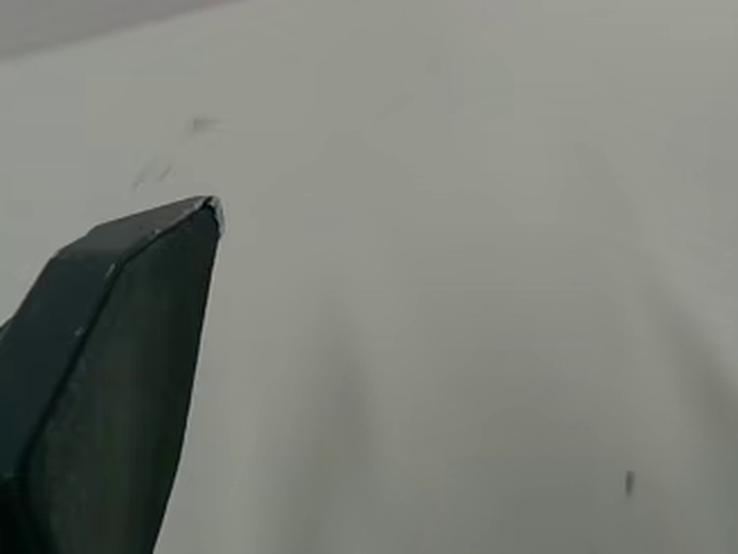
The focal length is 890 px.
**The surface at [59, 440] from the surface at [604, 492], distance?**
12.4 cm

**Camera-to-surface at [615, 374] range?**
18.2 cm

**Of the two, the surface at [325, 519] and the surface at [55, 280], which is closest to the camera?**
The surface at [55, 280]

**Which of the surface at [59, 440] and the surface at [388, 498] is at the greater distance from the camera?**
The surface at [388, 498]

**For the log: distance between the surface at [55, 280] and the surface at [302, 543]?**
10.7 cm

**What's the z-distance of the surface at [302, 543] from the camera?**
17.0 cm

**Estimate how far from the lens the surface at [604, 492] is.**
16.7 cm

